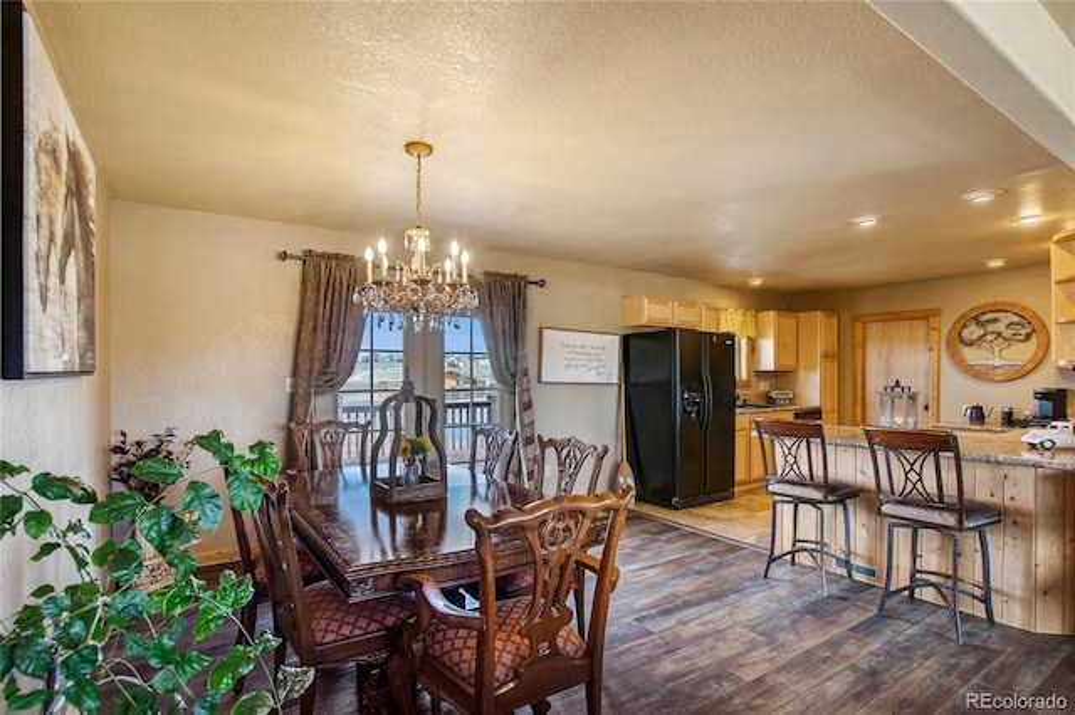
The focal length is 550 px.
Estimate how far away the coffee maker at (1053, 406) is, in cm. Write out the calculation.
Edge pixels: (1034, 400), (1069, 400)
Real span ≈ 30.5 cm
Apparent span = 1069 - 1034 = 35 px
Depth = focal length × real span / apparent span = 550 × 30.5 / 35 = 479.3 cm
